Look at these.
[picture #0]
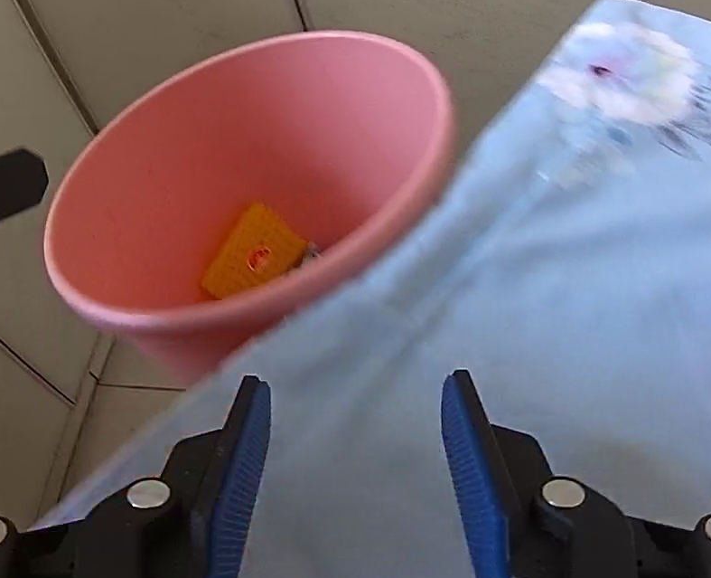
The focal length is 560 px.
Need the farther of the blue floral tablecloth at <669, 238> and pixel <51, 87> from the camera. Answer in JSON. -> {"answer": "pixel <51, 87>"}
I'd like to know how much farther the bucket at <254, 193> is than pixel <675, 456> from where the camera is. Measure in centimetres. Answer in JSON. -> {"answer_cm": 26.4}
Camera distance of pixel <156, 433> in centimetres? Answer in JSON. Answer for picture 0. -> {"answer_cm": 17.5}
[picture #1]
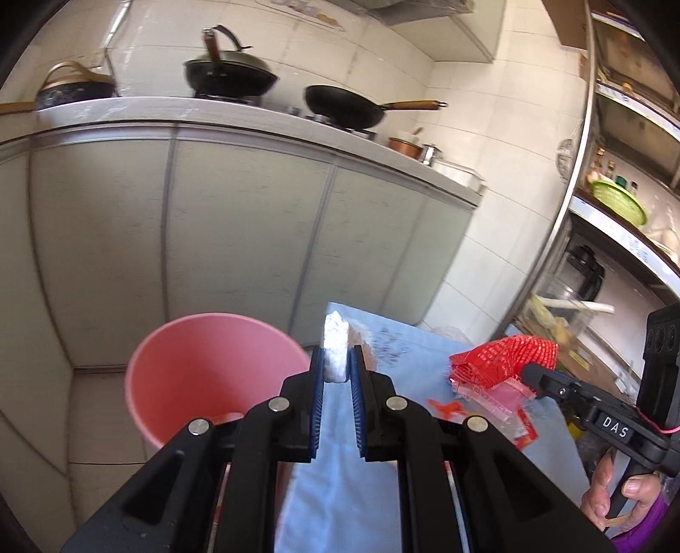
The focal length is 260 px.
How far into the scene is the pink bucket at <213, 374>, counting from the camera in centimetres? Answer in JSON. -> {"answer_cm": 37.0}
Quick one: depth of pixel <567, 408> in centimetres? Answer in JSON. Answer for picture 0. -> {"answer_cm": 16.2}
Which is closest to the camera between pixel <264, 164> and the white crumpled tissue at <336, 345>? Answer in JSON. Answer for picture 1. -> {"answer": "white crumpled tissue at <336, 345>"}
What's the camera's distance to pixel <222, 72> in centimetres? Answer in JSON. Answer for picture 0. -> {"answer_cm": 33.9}
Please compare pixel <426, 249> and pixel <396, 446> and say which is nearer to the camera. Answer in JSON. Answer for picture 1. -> {"answer": "pixel <396, 446>"}
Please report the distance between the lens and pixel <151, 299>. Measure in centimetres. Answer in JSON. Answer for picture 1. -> {"answer_cm": 54.3}
